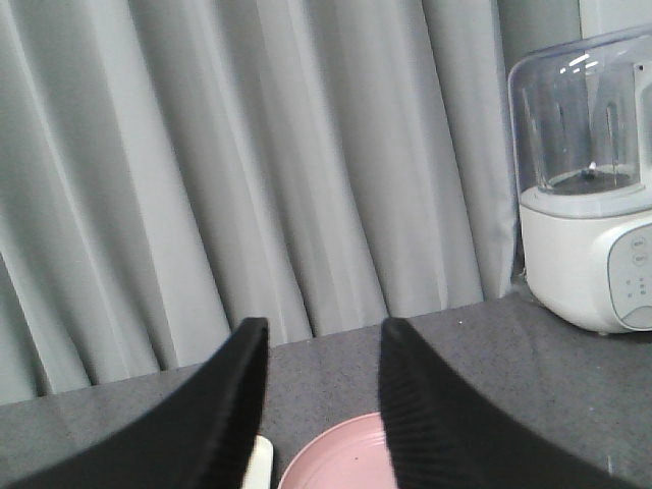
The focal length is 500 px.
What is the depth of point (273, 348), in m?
0.818
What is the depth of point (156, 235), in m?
0.788
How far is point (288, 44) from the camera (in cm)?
72.9
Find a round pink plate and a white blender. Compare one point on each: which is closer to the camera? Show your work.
Round pink plate: pixel (347, 457), depth: about 53.2 cm
White blender: pixel (603, 180), depth: about 65.9 cm
Compare the depths: 53.2 < 65.9
Closer: round pink plate
